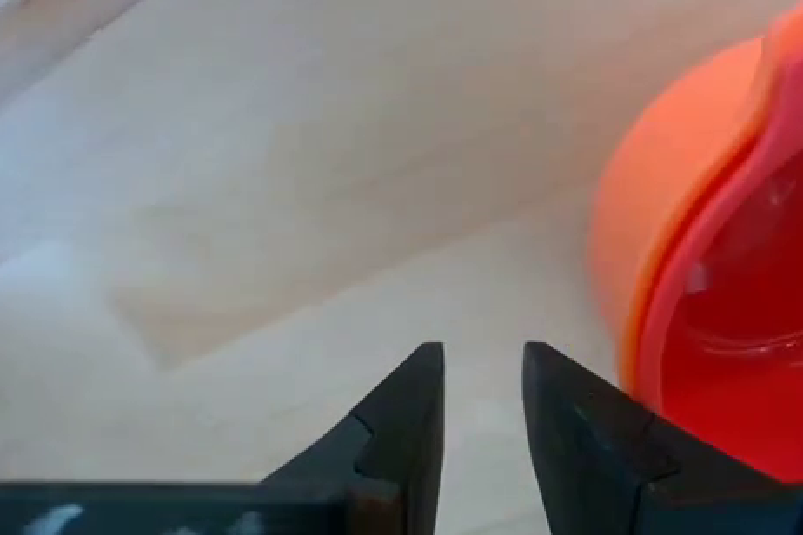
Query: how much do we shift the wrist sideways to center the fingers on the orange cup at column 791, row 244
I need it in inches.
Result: That's 2.7 in right.
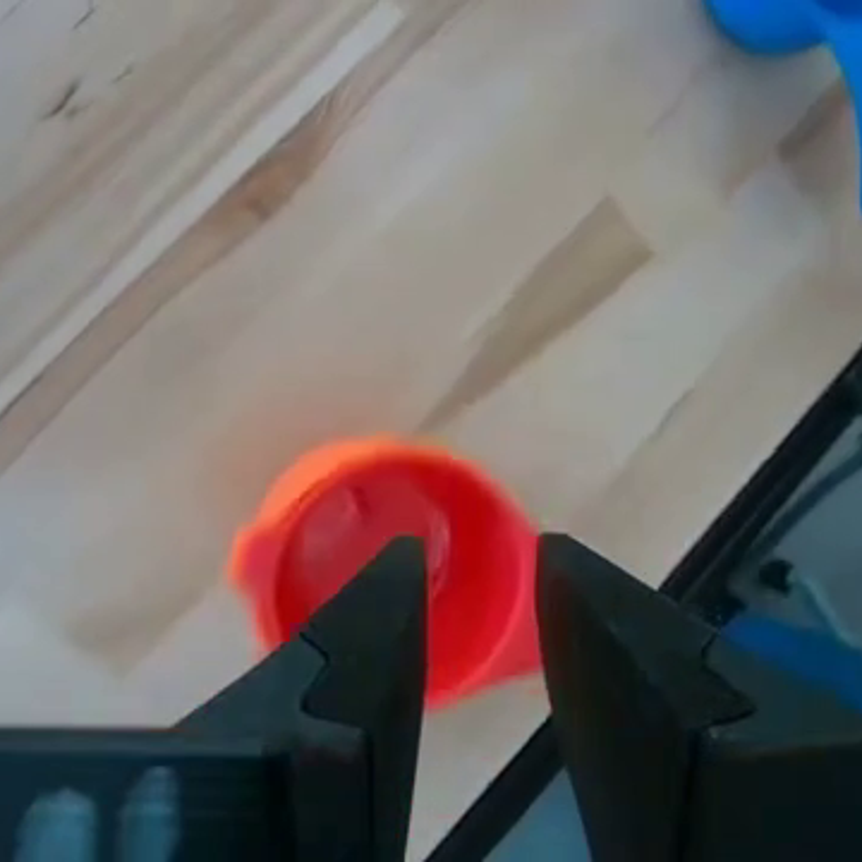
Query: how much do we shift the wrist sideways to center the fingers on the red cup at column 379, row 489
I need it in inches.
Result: That's 1.0 in left.
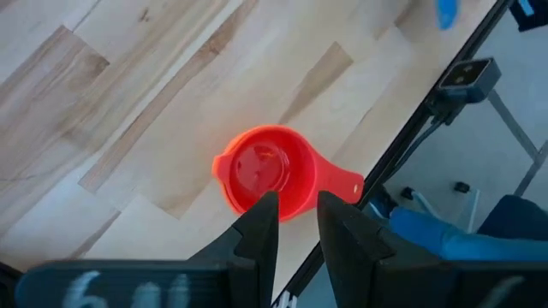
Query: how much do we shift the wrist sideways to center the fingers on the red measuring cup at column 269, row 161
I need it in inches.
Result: That's 0.7 in left.
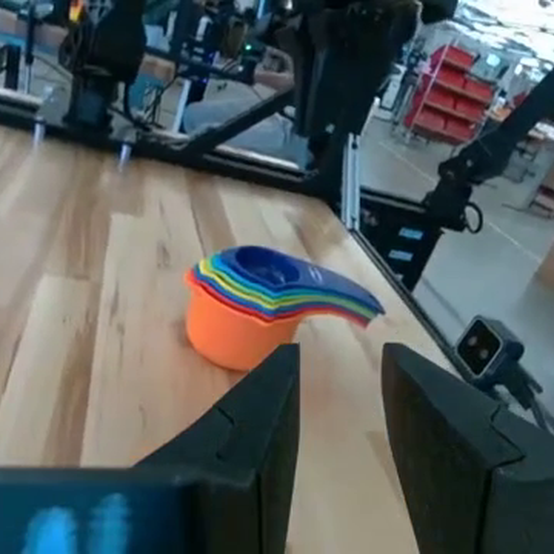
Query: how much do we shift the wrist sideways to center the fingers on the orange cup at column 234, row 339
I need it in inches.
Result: That's 2.2 in left.
